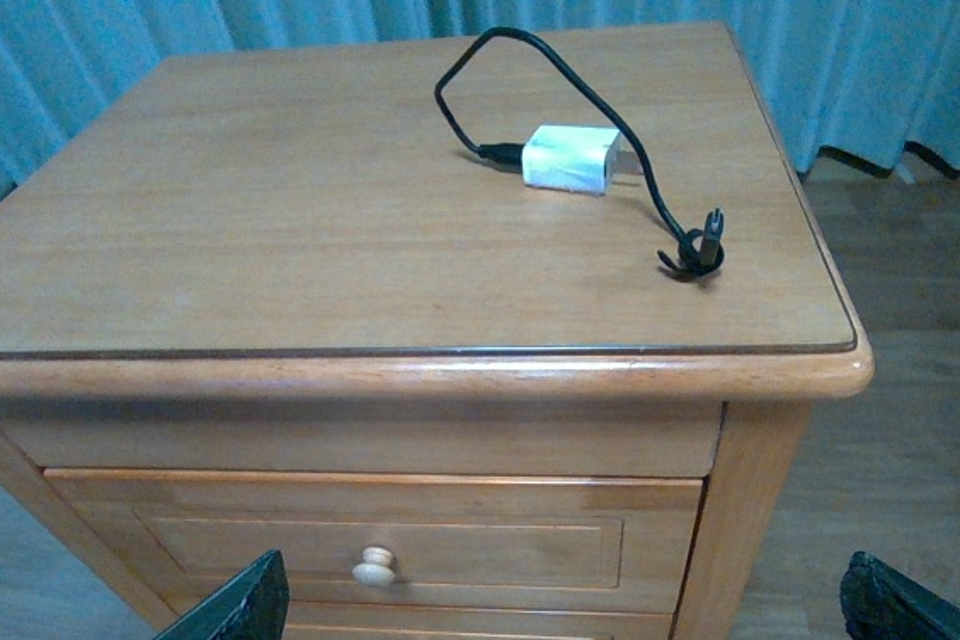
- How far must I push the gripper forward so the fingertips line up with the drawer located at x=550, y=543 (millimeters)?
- Around 226 millimeters to go.
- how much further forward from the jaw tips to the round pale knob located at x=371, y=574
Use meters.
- Approx. 0.222 meters.
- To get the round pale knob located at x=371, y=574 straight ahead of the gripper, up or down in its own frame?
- Go down.
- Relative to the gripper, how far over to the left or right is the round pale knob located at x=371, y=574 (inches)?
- Looks like 3.2 inches to the left.
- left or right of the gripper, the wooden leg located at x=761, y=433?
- Confirmed: right.
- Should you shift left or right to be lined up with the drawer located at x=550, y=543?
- right
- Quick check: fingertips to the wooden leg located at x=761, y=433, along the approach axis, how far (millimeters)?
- 188 millimeters or so.
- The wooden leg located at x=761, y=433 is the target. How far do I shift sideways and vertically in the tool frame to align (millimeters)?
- Move the gripper 113 millimeters to the right and 91 millimeters down.
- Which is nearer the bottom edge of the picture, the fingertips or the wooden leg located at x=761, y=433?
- The fingertips are closer to the bottom edge than the wooden leg located at x=761, y=433.
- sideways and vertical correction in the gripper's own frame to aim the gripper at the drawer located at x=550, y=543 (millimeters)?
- In the gripper's own frame, pointing the fingers straight at the drawer located at x=550, y=543 calls for a shift of 23 millimeters to the right and 189 millimeters down.
